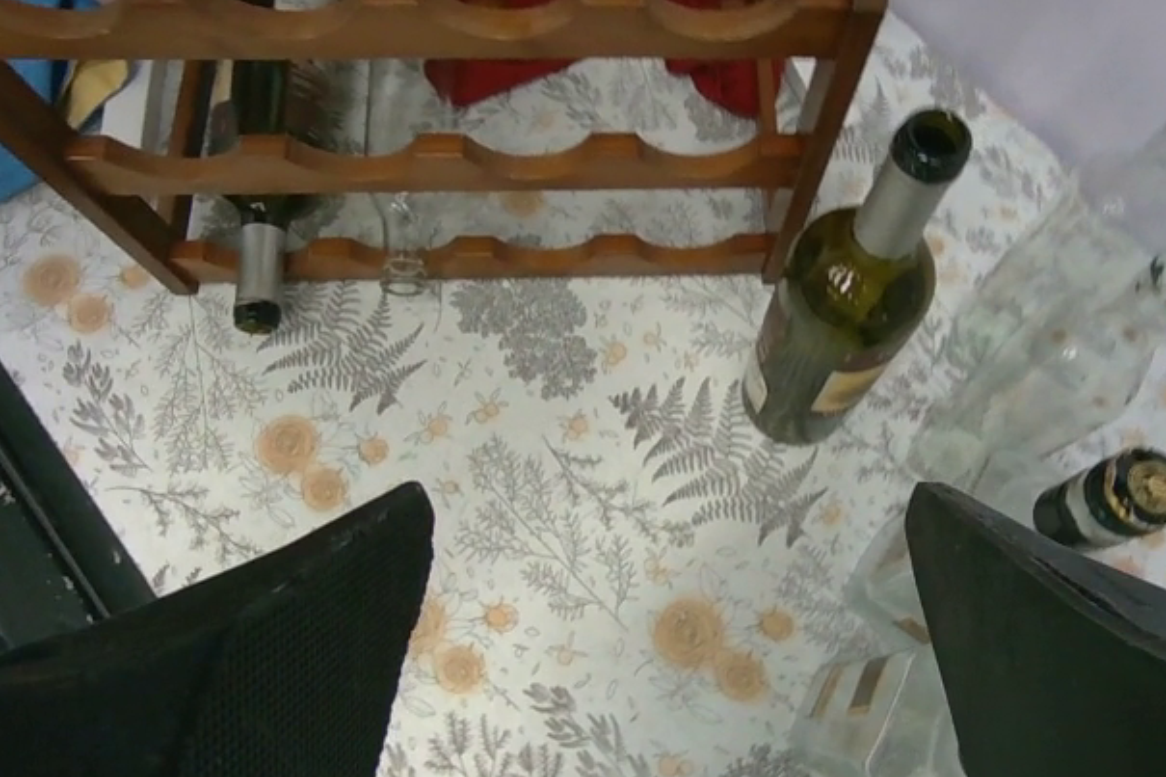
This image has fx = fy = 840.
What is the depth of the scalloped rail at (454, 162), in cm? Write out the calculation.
Actual size ~ 39.6 cm
Edges: (74, 167), (798, 159)
Apparent size = sqrt((798 - 74)**2 + (167 - 159)**2) = 724 px
Distance from the camera = focal length * actual size / apparent size = 840 * 39.6 / 724 = 45.9 cm
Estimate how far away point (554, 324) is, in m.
0.589
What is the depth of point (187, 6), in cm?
35.2
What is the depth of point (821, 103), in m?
0.418
